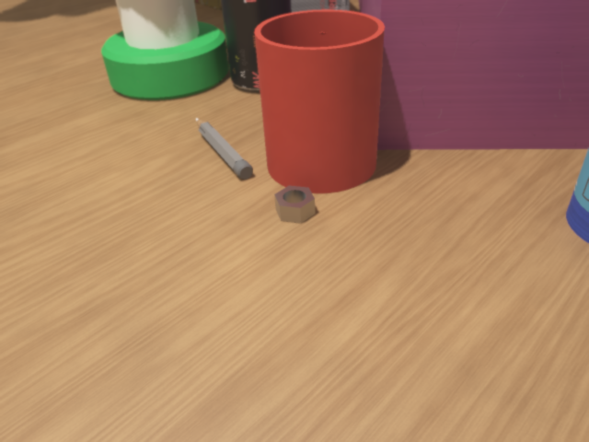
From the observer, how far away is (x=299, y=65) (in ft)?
0.791

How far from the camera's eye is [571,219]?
248 millimetres

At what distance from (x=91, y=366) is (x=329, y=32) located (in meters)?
0.217

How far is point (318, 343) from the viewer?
0.658 ft

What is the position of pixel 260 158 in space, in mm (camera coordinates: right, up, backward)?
(-21, 40, -319)

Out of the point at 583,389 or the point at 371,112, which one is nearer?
the point at 583,389

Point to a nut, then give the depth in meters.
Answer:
(297, 209), 0.258 meters

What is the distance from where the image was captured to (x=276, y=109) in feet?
0.864

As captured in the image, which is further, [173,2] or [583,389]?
[173,2]

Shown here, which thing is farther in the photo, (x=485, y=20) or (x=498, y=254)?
(x=485, y=20)

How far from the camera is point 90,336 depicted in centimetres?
20.9

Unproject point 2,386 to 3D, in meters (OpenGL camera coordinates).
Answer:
(-0.112, -0.063, -0.191)

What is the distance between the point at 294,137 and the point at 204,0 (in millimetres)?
438

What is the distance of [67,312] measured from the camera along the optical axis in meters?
0.220

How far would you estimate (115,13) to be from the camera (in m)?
0.617

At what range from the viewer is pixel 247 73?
39.0 centimetres

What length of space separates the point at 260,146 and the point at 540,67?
172 millimetres

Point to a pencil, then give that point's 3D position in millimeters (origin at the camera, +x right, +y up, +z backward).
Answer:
(225, 150), at (-42, 44, -310)

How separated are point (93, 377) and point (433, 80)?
0.234 m
